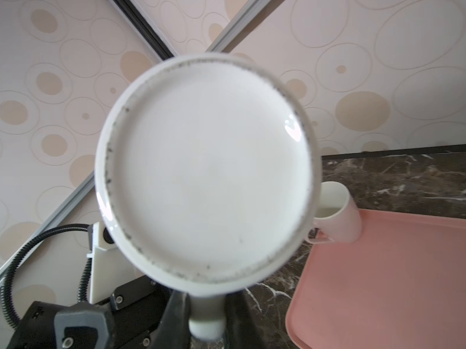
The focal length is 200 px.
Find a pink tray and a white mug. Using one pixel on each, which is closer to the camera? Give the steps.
Pink tray: pixel (396, 289), depth: about 29.7 cm
White mug: pixel (207, 170), depth: about 6.3 cm
Comparison: 6.3 < 29.7
Closer: white mug
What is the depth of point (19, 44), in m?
0.506
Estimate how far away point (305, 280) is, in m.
0.394
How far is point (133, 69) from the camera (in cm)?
64.3
